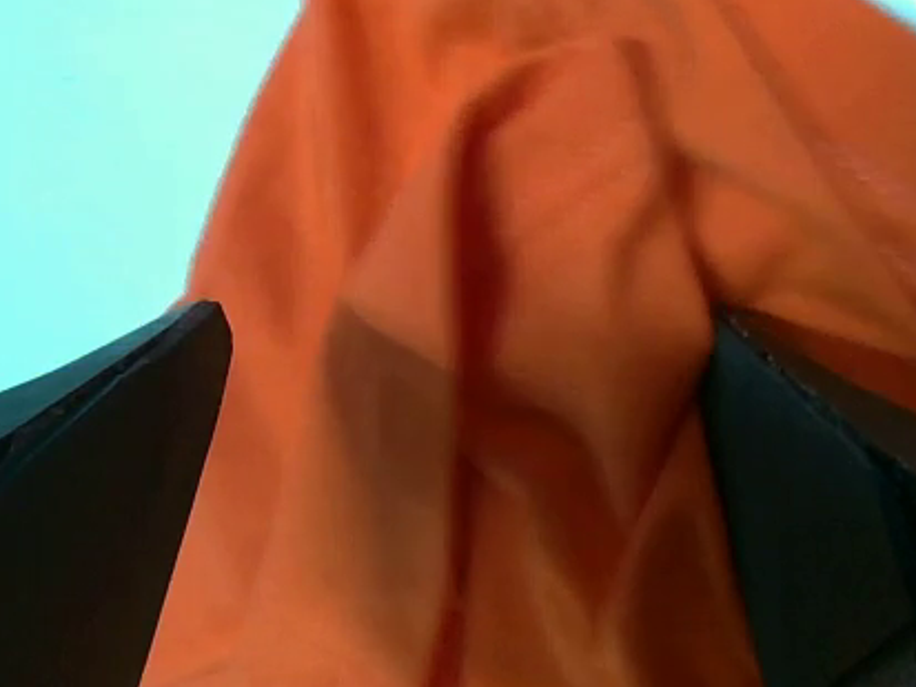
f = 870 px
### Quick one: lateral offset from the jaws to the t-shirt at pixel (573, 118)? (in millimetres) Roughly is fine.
right: 19 mm

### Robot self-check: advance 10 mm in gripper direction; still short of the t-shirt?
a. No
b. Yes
b. Yes

